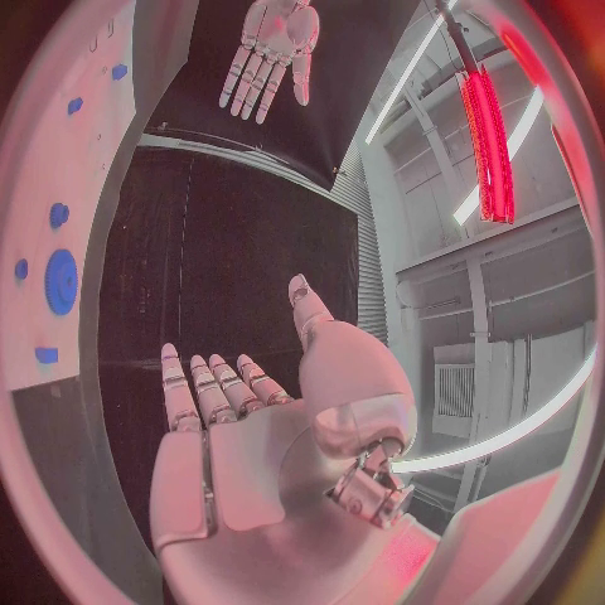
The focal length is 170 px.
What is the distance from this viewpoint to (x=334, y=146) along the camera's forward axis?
1.02m

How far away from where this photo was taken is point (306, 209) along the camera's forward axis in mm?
1032

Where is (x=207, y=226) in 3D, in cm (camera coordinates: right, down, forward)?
(-42.9, -29.1, 72.0)

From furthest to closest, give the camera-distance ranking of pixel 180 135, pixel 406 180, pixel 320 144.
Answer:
pixel 406 180, pixel 320 144, pixel 180 135

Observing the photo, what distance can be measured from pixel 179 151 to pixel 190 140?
3.81 inches

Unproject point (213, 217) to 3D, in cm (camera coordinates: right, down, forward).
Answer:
(-40.6, -33.0, 73.4)

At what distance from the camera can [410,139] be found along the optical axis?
1.86 meters

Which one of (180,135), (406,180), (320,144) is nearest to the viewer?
(180,135)

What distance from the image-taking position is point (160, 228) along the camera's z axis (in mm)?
597

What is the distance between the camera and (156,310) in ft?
1.94

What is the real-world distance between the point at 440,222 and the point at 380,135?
1.48 m

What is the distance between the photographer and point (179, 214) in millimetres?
643

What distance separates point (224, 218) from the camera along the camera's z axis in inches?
30.05

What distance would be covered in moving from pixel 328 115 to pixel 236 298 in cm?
111.1

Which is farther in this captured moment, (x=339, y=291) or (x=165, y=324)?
(x=339, y=291)

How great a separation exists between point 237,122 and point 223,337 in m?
0.96

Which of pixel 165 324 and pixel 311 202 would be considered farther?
pixel 311 202

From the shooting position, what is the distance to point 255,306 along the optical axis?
853 mm

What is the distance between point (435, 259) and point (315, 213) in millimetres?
1462

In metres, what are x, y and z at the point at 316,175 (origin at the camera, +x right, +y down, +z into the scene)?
(0.135, -0.682, 1.028)

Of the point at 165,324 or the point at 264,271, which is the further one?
the point at 264,271

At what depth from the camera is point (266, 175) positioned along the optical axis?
0.87 m

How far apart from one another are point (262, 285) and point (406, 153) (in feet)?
9.45
